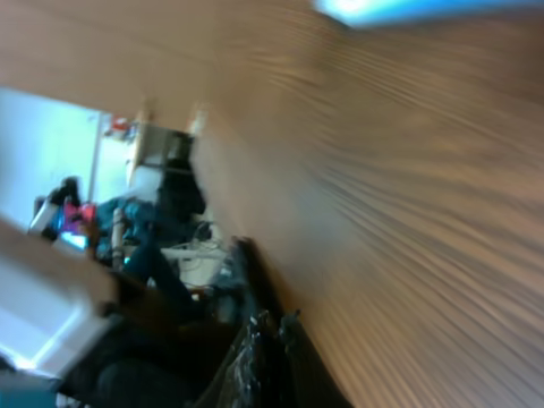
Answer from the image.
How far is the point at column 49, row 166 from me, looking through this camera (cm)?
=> 357.8cm.
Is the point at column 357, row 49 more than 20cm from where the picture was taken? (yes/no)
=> Yes.
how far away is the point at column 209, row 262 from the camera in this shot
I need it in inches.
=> 121.4in.
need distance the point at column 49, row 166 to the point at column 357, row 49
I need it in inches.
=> 156.1in.
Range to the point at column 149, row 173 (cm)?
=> 380.7cm.
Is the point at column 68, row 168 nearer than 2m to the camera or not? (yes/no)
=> No.
